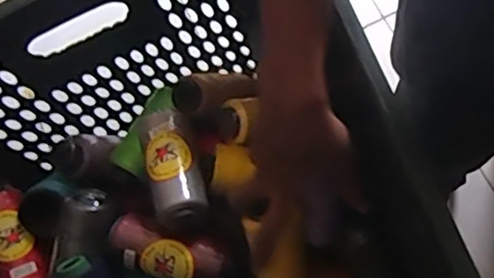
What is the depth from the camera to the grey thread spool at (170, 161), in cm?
54.7
